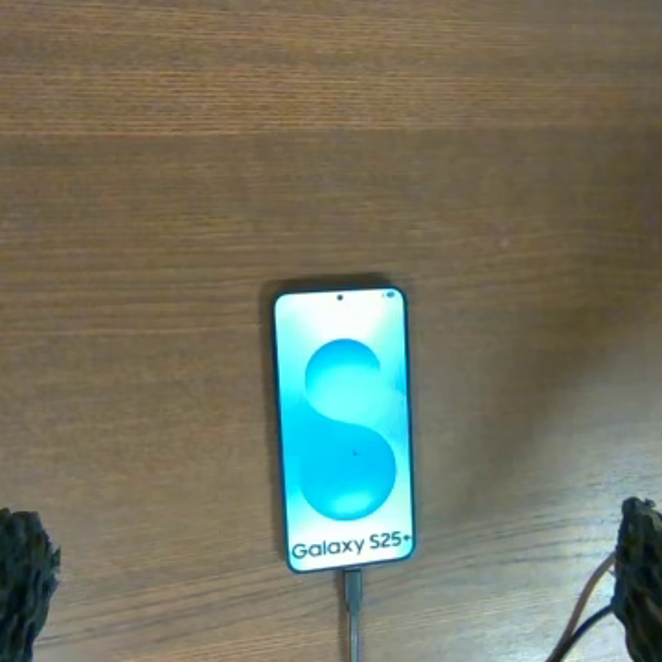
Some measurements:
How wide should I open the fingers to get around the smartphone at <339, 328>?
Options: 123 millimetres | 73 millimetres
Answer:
73 millimetres
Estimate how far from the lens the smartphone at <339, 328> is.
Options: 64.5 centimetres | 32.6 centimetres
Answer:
32.6 centimetres
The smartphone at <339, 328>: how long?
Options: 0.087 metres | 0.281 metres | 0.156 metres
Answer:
0.156 metres
